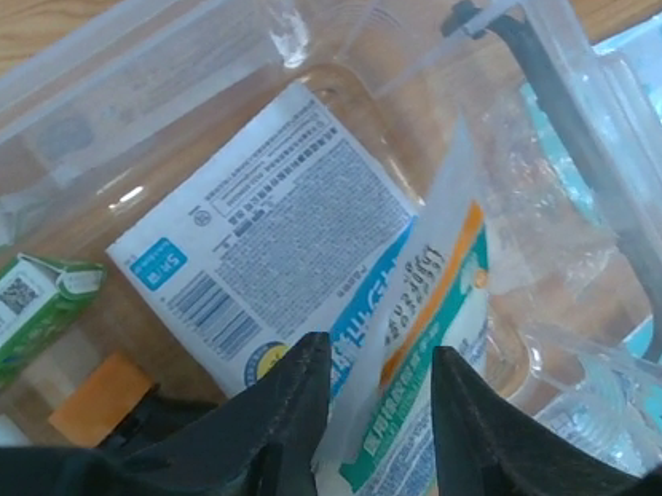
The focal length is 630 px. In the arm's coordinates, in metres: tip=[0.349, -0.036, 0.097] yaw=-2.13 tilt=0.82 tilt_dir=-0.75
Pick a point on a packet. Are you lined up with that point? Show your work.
Packet: pixel (37, 297)
Going straight down, the gripper lands at: (378, 352)
Offset right in the image: about -0.092 m
Offset up in the image: about 0.008 m
Image right, in the arm's axes = (cos(yaw), sin(yaw)) = (cos(-2.13), sin(-2.13)) = (-0.531, -0.848)
Image up, in the arm's axes = (-sin(yaw), cos(yaw)) = (0.848, -0.531)
Move = offset right * image right + offset up * image up = -0.092 * (-0.531, -0.848) + 0.008 * (0.848, -0.531) = (0.056, 0.074) m
New position = tip + move = (0.349, -0.036) + (0.056, 0.074) = (0.405, 0.038) m
Length of the move = sqrt(0.056^2 + 0.074^2) = 0.093 m
Lined up (within 0.02 m)? 0.093 >= 0.02, so no
